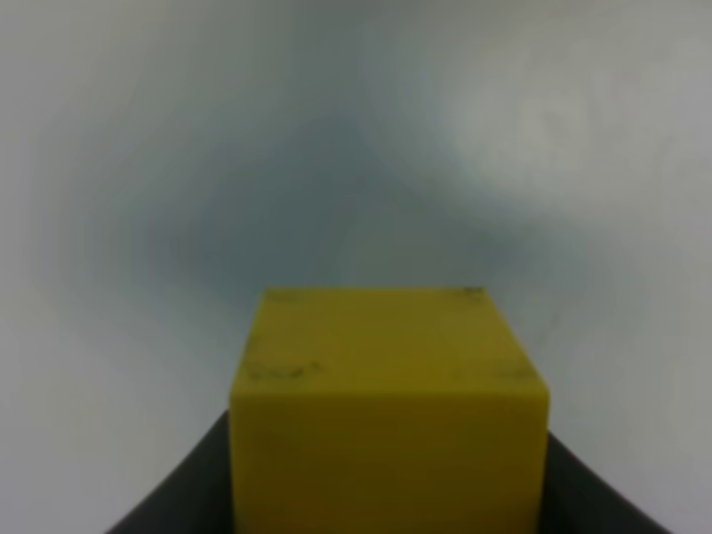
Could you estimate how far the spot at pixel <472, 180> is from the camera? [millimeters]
Approximately 178 mm.
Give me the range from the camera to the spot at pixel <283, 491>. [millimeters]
Approximately 85 mm.
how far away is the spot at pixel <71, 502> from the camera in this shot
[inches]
Approximately 8.8 in.
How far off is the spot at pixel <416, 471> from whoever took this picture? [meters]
Approximately 0.085 m.
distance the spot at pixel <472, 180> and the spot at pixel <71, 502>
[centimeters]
Approximately 16.5 cm.
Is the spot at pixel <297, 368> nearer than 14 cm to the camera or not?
Yes.
